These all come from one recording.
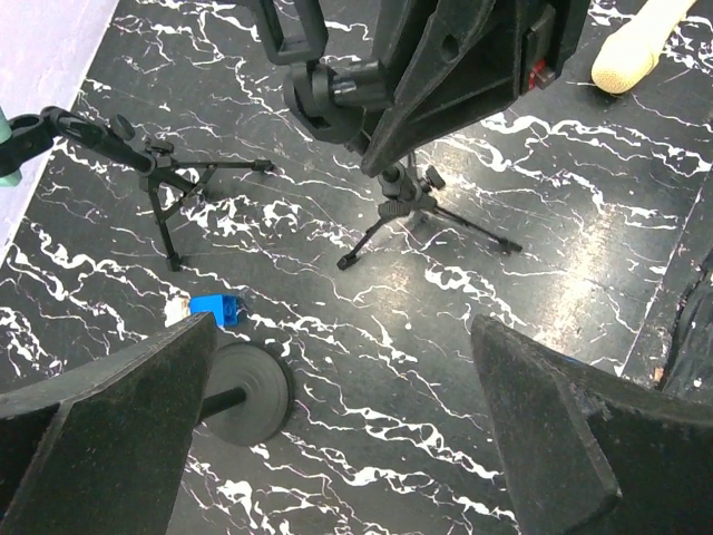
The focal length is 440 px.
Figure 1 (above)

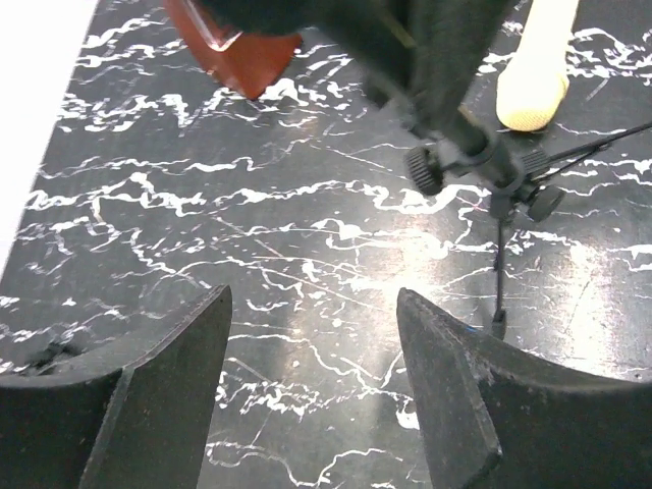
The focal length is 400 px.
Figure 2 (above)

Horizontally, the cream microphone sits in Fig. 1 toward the right.
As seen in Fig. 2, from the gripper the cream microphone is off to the right.
